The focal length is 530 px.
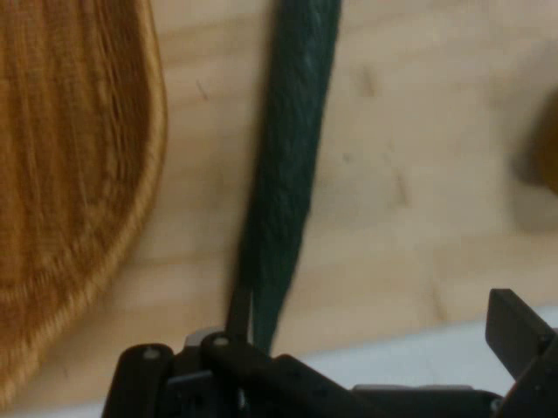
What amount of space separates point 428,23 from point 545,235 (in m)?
0.153

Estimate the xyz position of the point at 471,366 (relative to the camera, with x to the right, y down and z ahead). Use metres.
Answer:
(0.111, 0.092, 0.309)

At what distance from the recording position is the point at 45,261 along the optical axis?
12.66 inches

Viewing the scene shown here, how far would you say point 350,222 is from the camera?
1.065ft

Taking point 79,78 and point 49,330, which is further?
point 79,78

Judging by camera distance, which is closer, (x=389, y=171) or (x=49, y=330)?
(x=49, y=330)

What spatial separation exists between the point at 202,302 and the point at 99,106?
14.0cm

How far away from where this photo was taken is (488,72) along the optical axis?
13.36 inches

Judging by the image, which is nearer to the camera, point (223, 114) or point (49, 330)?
point (49, 330)

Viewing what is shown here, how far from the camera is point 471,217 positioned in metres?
0.323

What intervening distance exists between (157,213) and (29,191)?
80mm

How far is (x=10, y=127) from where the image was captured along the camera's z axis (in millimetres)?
335

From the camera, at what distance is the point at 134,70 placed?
12.71 inches

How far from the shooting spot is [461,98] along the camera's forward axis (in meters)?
0.337

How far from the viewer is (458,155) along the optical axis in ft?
1.084

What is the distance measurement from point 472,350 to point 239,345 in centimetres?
22.5

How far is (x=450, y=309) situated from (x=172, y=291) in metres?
0.166

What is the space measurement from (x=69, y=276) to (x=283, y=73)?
0.175 metres

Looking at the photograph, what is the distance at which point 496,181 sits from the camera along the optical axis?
1.073 ft

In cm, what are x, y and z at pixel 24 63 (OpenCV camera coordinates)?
(-16.3, -9.4, 34.2)

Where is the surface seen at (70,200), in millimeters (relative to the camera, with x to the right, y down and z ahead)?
(-128, -5, 327)
